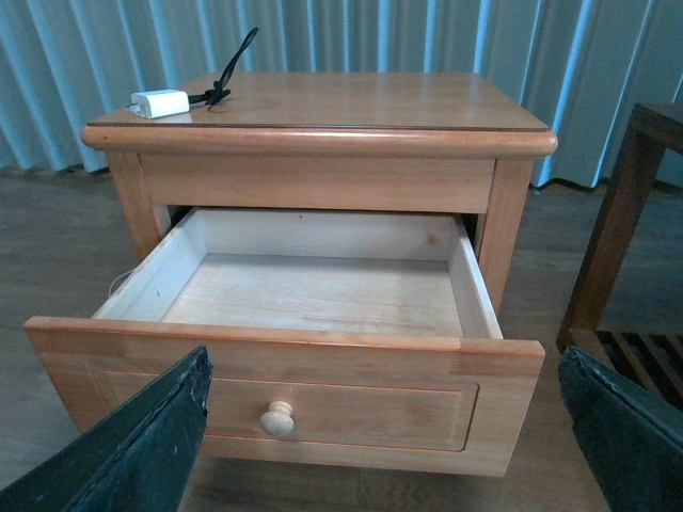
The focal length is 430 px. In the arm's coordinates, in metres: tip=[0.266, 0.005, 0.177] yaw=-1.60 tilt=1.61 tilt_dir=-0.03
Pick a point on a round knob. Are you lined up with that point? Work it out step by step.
Round knob: at (279, 419)
Where the gripper would land, going straight down: below the picture
Error right in the picture ≈ -0.060 m
Error up in the picture ≈ 0.145 m
Picture right, in the arm's axes = (cos(yaw), sin(yaw)) = (cos(-1.60), sin(-1.60)) = (-0.029, -1.000)
Picture up, in the arm's axes = (-sin(yaw), cos(yaw)) = (1.000, -0.029)
Move = error right · picture right + error up · picture up = -0.060 · (-0.029, -1.000) + 0.145 · (1.000, -0.029) = (0.147, 0.056) m
Target = tip + move = (0.266, 0.005) + (0.147, 0.056) = (0.413, 0.061) m
Distance to move = √(0.147² + 0.056²) = 0.157 m
Lined up (within 0.02 m)? 0.157 ≥ 0.02, so no
